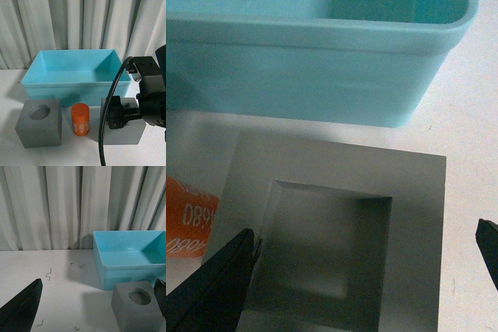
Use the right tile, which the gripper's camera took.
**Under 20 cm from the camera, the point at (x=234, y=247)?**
yep

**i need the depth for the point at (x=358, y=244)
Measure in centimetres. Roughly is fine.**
approximately 11 cm

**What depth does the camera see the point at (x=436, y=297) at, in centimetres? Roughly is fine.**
approximately 10 cm

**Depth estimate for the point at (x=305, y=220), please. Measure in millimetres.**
approximately 119 mm

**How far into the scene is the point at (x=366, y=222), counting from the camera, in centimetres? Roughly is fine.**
approximately 12 cm

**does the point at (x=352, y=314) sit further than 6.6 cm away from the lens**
yep

